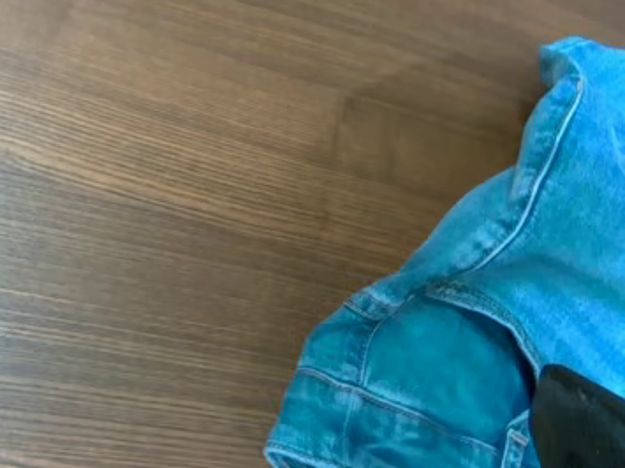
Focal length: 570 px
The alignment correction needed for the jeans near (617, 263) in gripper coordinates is 17 cm right and 7 cm down.
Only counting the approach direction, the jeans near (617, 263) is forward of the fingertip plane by 15 cm.
